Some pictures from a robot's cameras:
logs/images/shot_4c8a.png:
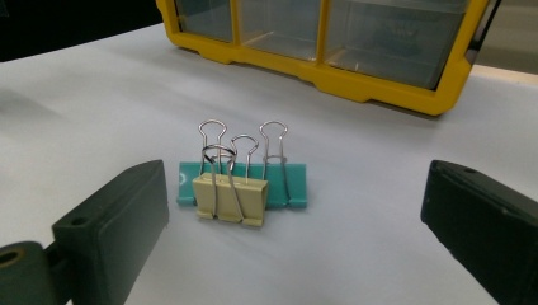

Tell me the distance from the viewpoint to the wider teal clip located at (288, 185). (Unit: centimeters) Around 17.6 centimeters.
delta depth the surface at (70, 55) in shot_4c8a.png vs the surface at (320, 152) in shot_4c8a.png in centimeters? Around 20.0 centimeters.
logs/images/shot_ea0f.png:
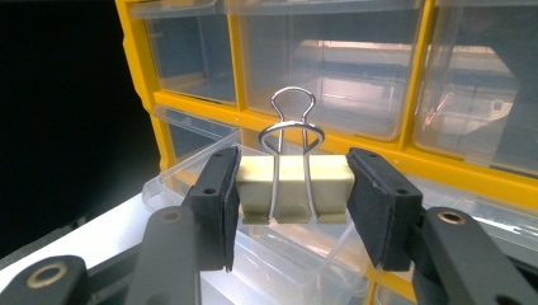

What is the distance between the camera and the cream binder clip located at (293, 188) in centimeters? Around 9.0 centimeters.
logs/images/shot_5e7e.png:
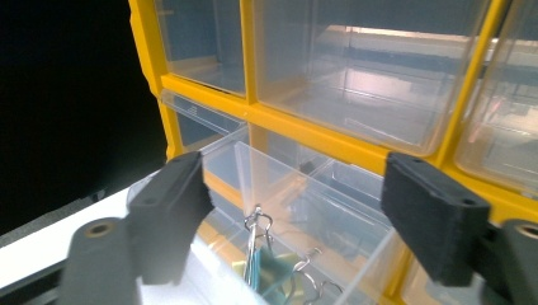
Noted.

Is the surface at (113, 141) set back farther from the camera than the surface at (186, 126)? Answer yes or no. Yes.
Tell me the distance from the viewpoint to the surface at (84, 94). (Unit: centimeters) Around 98.6 centimeters.
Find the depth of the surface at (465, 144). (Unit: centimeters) Around 11.5 centimeters.
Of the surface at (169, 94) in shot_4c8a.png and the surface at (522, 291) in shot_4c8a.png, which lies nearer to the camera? The surface at (522, 291) in shot_4c8a.png.
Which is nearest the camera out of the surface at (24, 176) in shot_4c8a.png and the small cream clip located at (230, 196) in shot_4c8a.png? The small cream clip located at (230, 196) in shot_4c8a.png.
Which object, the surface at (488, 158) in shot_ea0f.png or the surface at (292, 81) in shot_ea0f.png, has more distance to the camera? The surface at (292, 81) in shot_ea0f.png.
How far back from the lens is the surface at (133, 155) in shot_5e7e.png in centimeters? Around 121.0 centimeters.
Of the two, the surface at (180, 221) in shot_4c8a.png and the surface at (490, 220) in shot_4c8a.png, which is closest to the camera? The surface at (490, 220) in shot_4c8a.png.
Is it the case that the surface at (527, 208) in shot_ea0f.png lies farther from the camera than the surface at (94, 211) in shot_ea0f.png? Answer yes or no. No.
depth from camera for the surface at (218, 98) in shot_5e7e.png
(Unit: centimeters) Around 21.7 centimeters.
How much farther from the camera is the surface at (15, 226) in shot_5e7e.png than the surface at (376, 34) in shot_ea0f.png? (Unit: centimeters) 85.6 centimeters.
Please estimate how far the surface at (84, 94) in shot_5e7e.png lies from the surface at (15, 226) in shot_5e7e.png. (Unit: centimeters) Around 54.4 centimeters.
